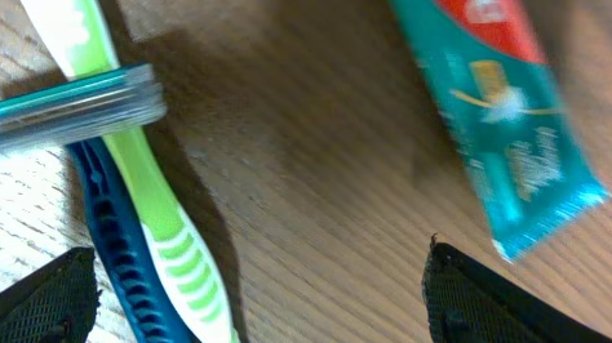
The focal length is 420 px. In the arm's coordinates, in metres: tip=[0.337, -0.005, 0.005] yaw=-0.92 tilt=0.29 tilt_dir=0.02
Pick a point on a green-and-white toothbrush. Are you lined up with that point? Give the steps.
Green-and-white toothbrush: pixel (141, 173)
Where the gripper would land: (237, 232)
Offset right in the picture ≈ -0.024 m
Offset up in the picture ≈ 0.022 m
Picture right, in the arm's axes = (cos(yaw), sin(yaw)) = (cos(-0.92), sin(-0.92)) = (0.606, -0.796)
Picture up, in the arm's axes = (-sin(yaw), cos(yaw)) = (0.796, 0.606)
Move = offset right × picture right + offset up × picture up = -0.024 × (0.606, -0.796) + 0.022 × (0.796, 0.606) = (0.003, 0.032) m
Goal = tip + move = (0.337, -0.005) + (0.003, 0.032) = (0.340, 0.027) m
Distance to move = √(0.003² + 0.032²) = 0.032 m
Lined up (within 0.02 m)? 0.032 ≥ 0.02, so no
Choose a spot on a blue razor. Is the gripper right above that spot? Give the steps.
Blue razor: pixel (49, 116)
Where the gripper would land: (237, 232)
Offset right in the picture ≈ -0.041 m
Offset up in the picture ≈ 0.035 m
Picture right, in the arm's axes = (cos(yaw), sin(yaw)) = (cos(-0.92), sin(-0.92)) = (0.606, -0.796)
Picture up, in the arm's axes = (-sin(yaw), cos(yaw)) = (0.796, 0.606)
Move = offset right × picture right + offset up × picture up = -0.041 × (0.606, -0.796) + 0.035 × (0.796, 0.606) = (0.003, 0.054) m
Goal = tip + move = (0.337, -0.005) + (0.003, 0.054) = (0.340, 0.049) m
Distance to move = √(0.003² + 0.054²) = 0.054 m
Lined up (within 0.02 m)? 0.054 ≥ 0.02, so no
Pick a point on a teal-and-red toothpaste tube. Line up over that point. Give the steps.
Teal-and-red toothpaste tube: pixel (475, 54)
Where the gripper would land: (237, 232)
Offset right in the picture ≈ 0.051 m
Offset up in the picture ≈ 0.048 m
Picture right, in the arm's axes = (cos(yaw), sin(yaw)) = (cos(-0.92), sin(-0.92)) = (0.606, -0.796)
Picture up, in the arm's axes = (-sin(yaw), cos(yaw)) = (0.796, 0.606)
Move = offset right × picture right + offset up × picture up = 0.051 × (0.606, -0.796) + 0.048 × (0.796, 0.606) = (0.069, -0.012) m
Goal = tip + move = (0.337, -0.005) + (0.069, -0.012) = (0.406, -0.017) m
Distance to move = √(0.069² + (-0.012)²) = 0.070 m
Lined up before moving (within 0.02 m)? 0.070 ≥ 0.02, so no
